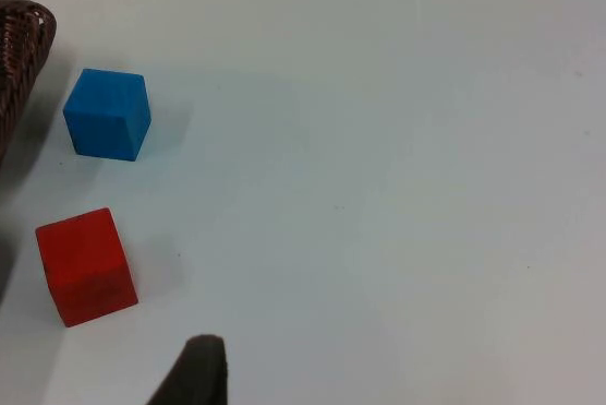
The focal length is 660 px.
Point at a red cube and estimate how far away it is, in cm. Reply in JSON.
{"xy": [85, 266], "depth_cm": 40.1}
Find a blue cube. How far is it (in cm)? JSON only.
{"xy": [107, 114], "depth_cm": 48.9}
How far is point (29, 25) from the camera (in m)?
0.536
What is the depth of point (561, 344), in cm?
41.4
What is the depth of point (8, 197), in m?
0.502
